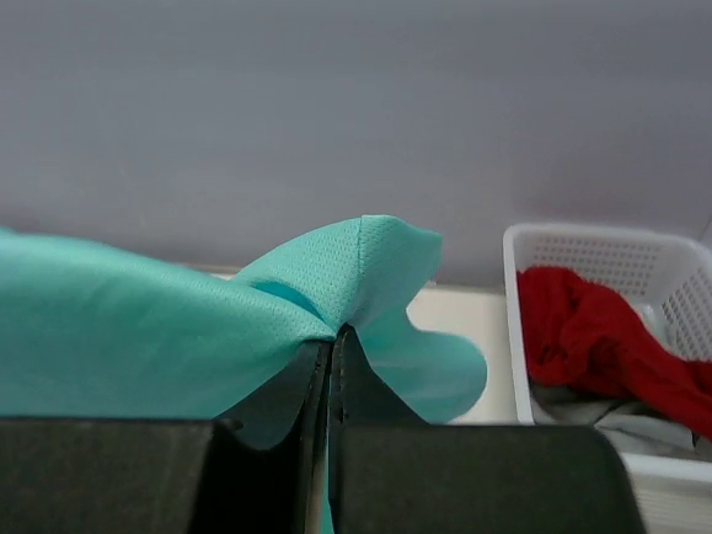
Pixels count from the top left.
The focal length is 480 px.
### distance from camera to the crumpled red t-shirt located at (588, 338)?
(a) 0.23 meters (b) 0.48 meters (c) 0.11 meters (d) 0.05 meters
(b)

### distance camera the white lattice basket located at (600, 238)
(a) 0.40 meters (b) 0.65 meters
(b)

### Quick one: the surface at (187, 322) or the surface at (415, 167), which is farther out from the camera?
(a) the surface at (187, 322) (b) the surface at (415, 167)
(b)

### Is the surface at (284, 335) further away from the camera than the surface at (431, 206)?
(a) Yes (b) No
(b)

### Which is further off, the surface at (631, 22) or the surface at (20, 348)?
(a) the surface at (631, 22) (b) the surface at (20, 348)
(a)

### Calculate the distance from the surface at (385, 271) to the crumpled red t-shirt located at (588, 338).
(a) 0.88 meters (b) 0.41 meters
(b)

